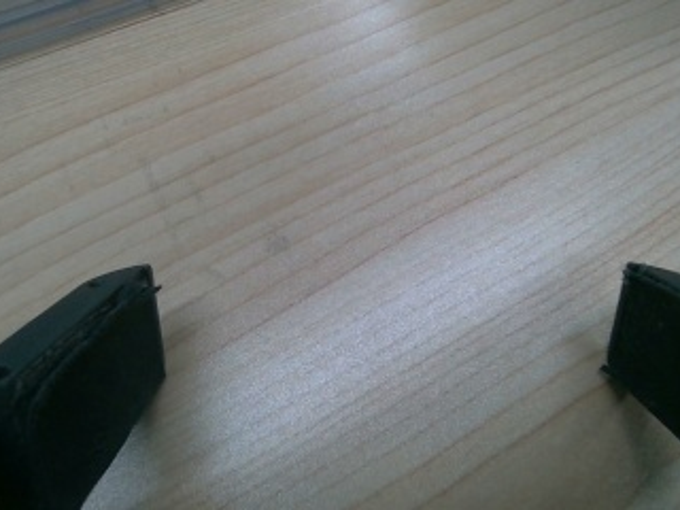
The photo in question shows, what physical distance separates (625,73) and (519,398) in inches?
4.03

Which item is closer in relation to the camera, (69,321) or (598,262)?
(69,321)

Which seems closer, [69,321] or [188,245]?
[69,321]

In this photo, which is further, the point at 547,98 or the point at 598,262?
the point at 547,98

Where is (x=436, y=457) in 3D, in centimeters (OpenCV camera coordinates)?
(1.9, 3.9, 8.8)

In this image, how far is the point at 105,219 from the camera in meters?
0.11

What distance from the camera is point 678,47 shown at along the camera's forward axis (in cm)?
13.8

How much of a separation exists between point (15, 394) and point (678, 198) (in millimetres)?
140

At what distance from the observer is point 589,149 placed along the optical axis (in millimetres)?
121

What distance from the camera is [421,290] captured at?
0.341 ft

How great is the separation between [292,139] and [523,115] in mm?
64

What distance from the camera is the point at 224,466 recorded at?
3.46 inches

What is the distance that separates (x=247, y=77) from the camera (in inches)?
5.26

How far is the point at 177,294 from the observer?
0.10 meters

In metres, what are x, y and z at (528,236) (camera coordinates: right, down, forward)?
(0.045, -0.004, 0.110)

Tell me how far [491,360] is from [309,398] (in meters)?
0.04

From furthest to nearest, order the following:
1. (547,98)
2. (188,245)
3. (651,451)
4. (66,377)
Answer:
(547,98) → (188,245) → (651,451) → (66,377)

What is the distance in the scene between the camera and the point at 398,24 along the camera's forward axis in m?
0.14

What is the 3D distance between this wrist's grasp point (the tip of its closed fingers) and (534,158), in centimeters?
5.4

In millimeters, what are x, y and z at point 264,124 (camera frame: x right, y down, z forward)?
(-21, -36, 126)

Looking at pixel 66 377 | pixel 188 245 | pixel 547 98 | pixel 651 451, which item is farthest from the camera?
pixel 547 98

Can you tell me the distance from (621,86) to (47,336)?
0.15m

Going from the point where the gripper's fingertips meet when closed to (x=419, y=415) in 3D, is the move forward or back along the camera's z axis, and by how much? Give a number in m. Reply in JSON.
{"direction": "back", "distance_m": 0.022}

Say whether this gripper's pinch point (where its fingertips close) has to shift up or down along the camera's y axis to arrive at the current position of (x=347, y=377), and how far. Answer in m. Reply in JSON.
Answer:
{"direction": "down", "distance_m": 0.018}

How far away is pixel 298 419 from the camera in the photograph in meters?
0.09

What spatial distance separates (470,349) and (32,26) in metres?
0.16

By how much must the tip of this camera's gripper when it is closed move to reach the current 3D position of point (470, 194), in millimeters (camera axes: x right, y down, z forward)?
(24, -23, 2)
